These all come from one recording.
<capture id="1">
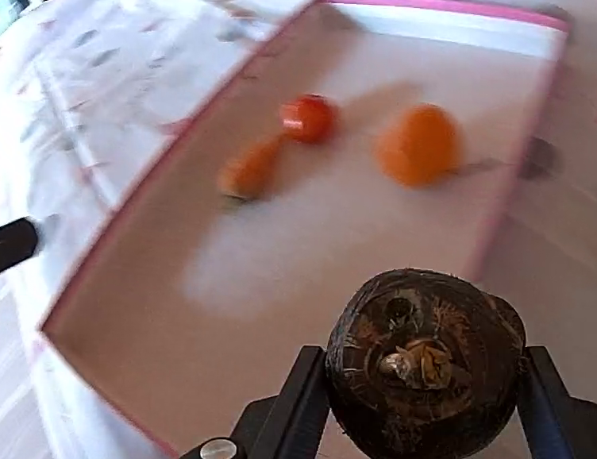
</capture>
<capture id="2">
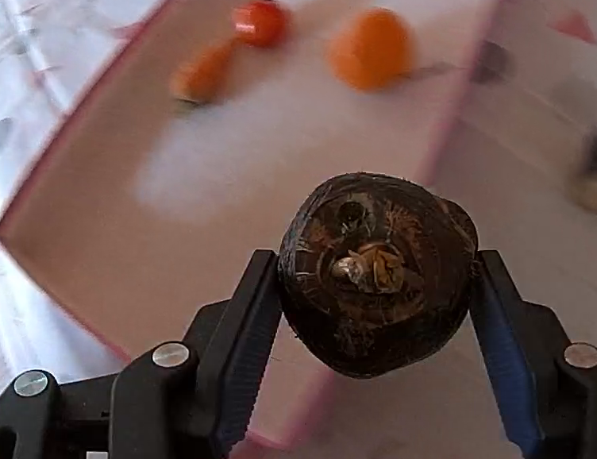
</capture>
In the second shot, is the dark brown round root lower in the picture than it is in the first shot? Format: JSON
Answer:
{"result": "no"}
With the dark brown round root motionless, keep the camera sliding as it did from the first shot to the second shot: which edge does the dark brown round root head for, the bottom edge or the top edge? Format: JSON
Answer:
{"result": "the top edge"}
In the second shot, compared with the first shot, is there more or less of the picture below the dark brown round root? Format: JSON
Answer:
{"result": "more"}
